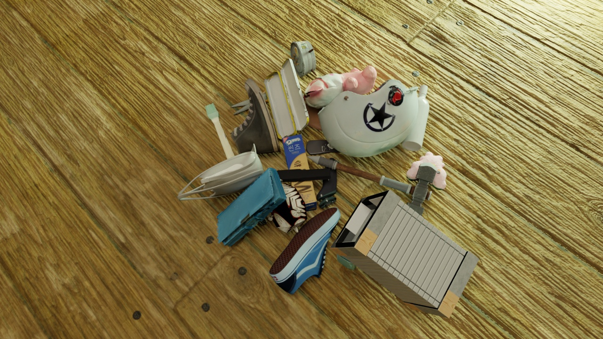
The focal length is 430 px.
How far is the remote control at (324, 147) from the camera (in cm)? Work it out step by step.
Edges: (307, 152), (336, 150)
Physical size parallel to the image plane ≈ 8.2 cm
Size in the image = √((336 - 307)² + (152 - 150)²) = 29 px
Distance from the camera = focal length · physical size / size in the image = 430 · 8.2 / 29 = 121.6 cm
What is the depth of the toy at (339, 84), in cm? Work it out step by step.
Edges: (304, 97), (376, 74)
Physical size parallel to the image plane ≈ 21.3 cm
Size in the image = √((376 - 304)² + (97 - 74)²) = 76 px
Distance from the camera = focal length · physical size / size in the image = 430 · 21.3 / 76 = 120.5 cm
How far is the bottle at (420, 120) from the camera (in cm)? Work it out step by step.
Edges: (427, 86), (407, 150)
Physical size parallel to the image plane ≈ 18.2 cm
Size in the image = √((427 - 407)² + (150 - 86)²) = 67 px
Distance from the camera = focal length · physical size / size in the image = 430 · 18.2 / 67 = 116.8 cm
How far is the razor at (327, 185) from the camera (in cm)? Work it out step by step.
Edges: (327, 167), (325, 208)
Physical size parallel to the image plane ≈ 10.8 cm
Size in the image = √((327 - 325)² + (208 - 167)²) = 41 px
Distance from the camera = focal length · physical size / size in the image = 430 · 10.8 / 41 = 113.3 cm
